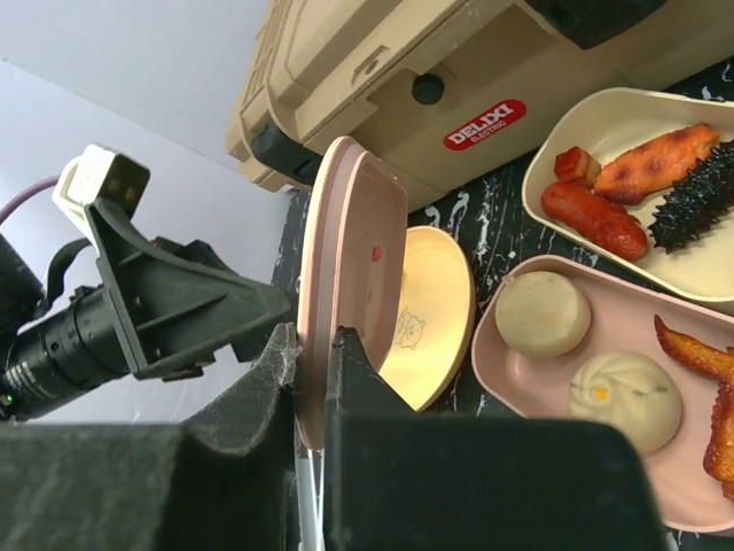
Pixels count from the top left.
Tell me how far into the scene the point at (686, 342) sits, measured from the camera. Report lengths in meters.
Approximately 0.276 m.

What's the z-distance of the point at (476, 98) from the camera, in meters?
Somewhere near 0.378 m.

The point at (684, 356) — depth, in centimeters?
Maybe 27.4 cm.

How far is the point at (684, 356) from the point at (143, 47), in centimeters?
Close to 69.3 cm.

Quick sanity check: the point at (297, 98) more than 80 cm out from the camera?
No

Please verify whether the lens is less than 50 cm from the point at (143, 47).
No

